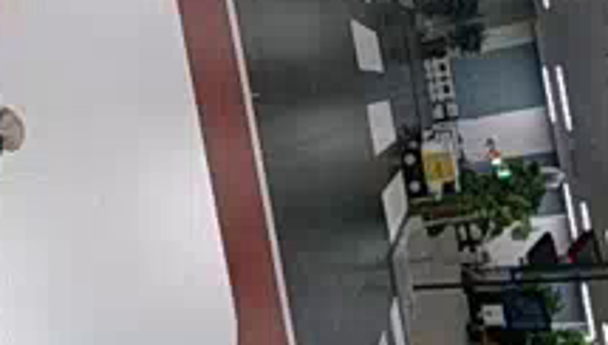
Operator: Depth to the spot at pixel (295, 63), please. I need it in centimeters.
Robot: About 420.2 centimeters.
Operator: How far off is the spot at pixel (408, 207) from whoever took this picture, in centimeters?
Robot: About 874.0 centimeters from the camera.
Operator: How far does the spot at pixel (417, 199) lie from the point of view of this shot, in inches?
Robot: It's about 352.7 inches away.
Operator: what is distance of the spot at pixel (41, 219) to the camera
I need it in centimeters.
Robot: 31.8 centimeters or so.
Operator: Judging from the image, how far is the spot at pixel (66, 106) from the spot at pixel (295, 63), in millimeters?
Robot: ~3917 millimeters
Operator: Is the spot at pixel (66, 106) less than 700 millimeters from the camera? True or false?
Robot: true
